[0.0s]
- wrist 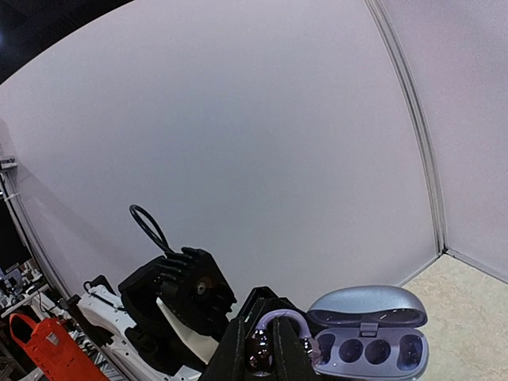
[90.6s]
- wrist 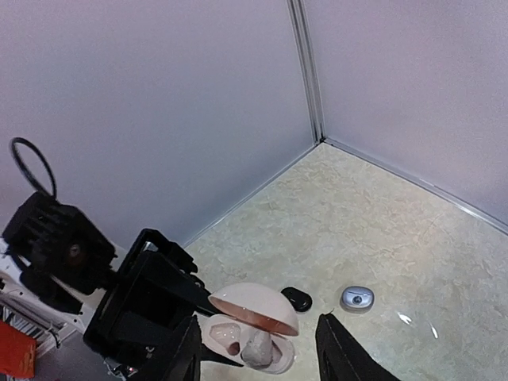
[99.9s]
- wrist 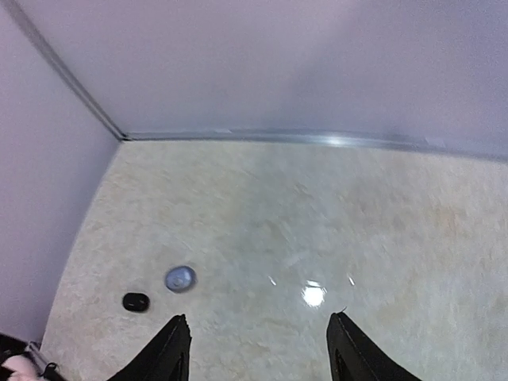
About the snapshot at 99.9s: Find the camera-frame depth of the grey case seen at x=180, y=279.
47.9 cm
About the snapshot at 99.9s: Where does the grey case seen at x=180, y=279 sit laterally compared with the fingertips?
left: 14.0 cm
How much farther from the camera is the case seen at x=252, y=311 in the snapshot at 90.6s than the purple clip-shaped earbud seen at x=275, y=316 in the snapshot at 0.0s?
2.3 cm
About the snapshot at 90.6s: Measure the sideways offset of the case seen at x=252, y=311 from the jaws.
left: 0.2 cm
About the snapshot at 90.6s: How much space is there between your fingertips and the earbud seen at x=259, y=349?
2.2 cm
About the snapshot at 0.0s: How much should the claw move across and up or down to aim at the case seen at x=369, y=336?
right: 5.4 cm, down: 2.4 cm
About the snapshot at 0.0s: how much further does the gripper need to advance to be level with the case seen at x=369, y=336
0.8 cm
